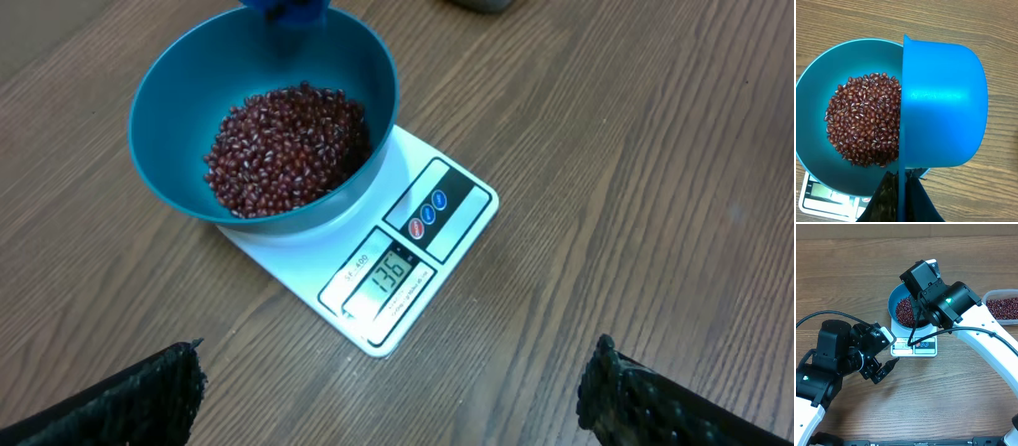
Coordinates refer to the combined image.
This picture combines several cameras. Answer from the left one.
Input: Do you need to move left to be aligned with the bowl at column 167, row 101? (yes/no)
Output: Yes.
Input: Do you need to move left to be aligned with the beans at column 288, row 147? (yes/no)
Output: Yes.
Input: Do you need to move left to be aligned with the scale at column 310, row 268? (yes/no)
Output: Yes.
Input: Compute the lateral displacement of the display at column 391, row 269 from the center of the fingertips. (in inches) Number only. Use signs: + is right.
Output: -0.2
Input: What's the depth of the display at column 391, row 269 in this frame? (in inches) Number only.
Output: 11.1
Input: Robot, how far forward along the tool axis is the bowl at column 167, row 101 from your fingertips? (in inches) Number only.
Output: 8.1
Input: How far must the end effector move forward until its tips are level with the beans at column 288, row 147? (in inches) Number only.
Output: 7.9
